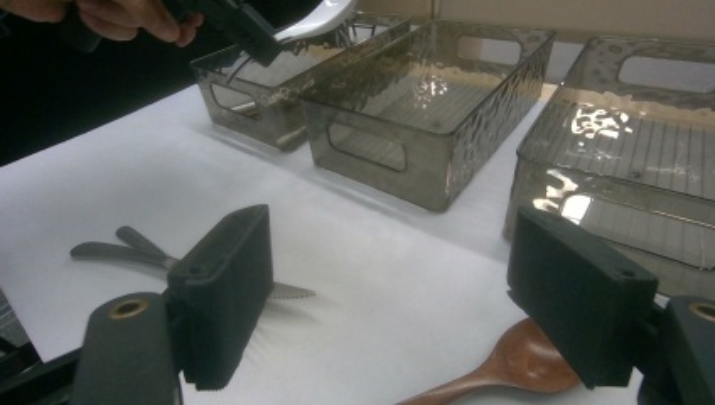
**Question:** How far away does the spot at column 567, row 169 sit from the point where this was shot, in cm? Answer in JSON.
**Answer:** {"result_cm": 21.7}

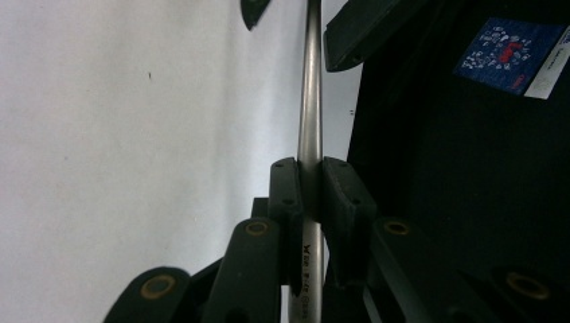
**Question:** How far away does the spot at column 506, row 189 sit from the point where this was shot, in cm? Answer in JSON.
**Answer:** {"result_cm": 17.6}

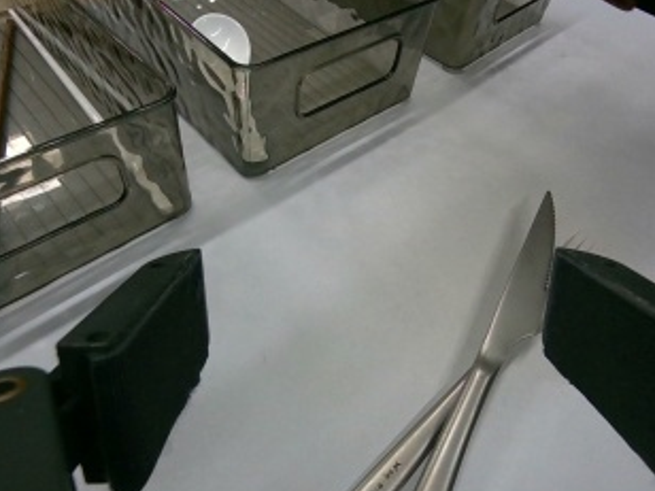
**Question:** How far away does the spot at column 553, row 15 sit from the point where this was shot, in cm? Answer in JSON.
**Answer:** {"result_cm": 45.1}

